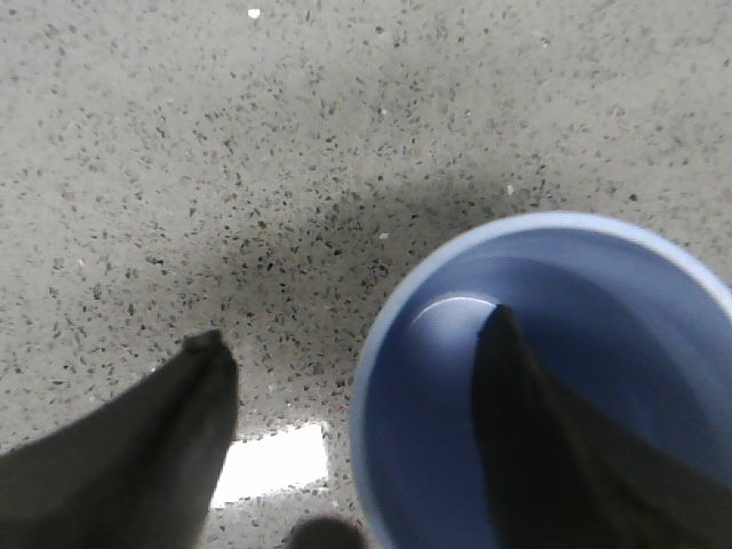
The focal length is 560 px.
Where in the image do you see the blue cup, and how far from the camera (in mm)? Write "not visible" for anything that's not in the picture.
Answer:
column 641, row 287, 121mm
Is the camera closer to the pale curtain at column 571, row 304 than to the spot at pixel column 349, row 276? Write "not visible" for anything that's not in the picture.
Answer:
not visible
